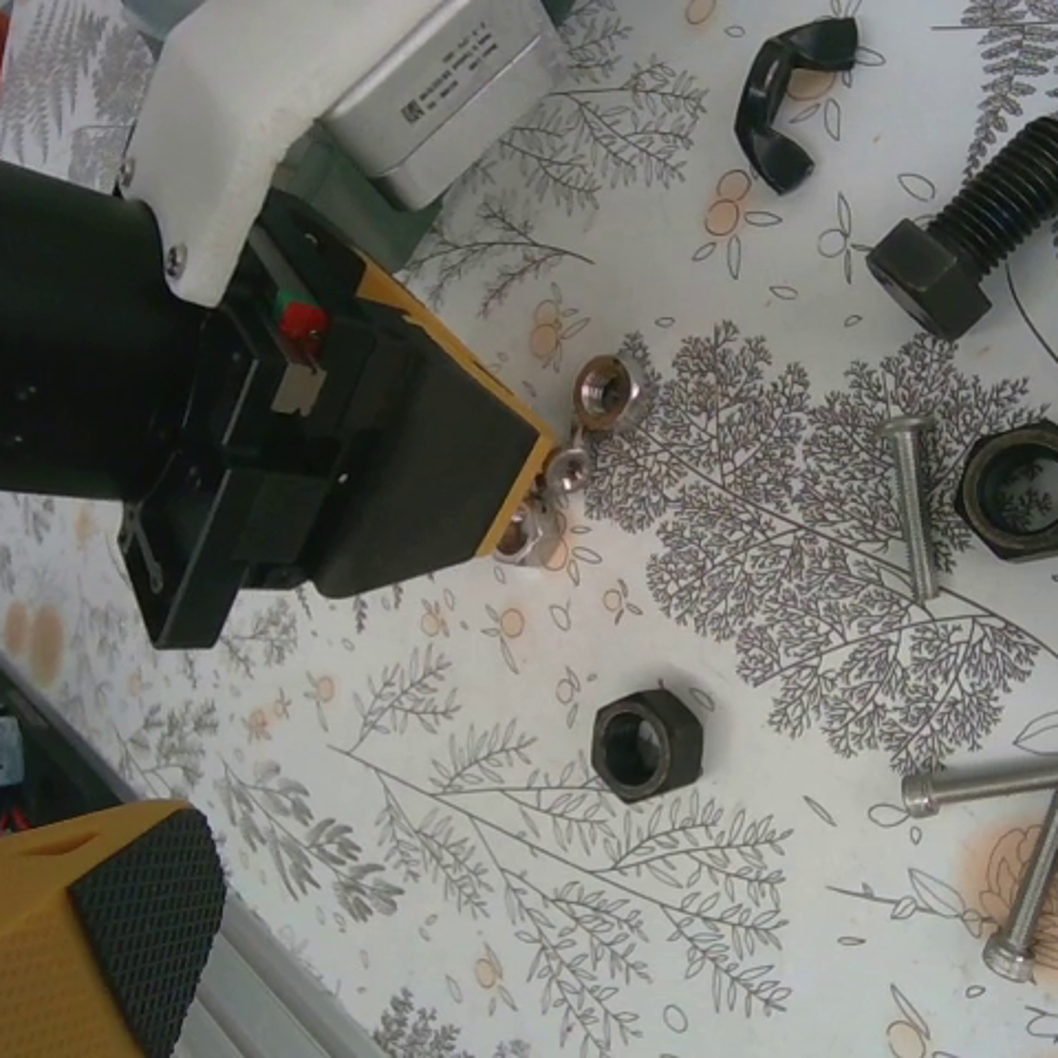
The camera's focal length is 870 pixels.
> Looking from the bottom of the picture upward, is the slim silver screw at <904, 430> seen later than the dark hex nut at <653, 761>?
yes
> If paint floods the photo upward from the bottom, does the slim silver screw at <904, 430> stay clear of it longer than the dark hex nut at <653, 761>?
yes
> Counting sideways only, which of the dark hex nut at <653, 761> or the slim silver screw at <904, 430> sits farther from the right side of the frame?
the dark hex nut
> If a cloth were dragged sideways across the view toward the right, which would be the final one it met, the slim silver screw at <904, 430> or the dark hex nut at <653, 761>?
the slim silver screw
